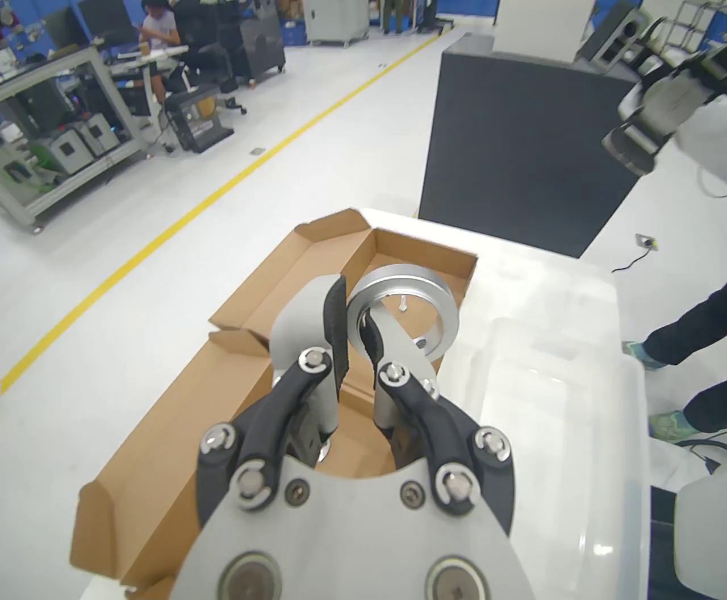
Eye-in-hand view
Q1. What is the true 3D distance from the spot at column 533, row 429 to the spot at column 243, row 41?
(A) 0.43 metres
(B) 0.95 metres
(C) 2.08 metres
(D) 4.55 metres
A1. D

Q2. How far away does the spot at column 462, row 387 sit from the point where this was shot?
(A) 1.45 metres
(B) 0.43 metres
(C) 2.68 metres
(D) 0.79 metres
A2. B

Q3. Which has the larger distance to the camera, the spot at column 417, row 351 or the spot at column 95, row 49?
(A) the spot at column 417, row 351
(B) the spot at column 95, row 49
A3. B

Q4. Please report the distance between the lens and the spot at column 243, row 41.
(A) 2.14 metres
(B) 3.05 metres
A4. B

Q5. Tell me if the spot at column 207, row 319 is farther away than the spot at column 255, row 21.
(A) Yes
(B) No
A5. B

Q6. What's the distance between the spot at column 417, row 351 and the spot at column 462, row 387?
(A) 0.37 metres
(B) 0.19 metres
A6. A

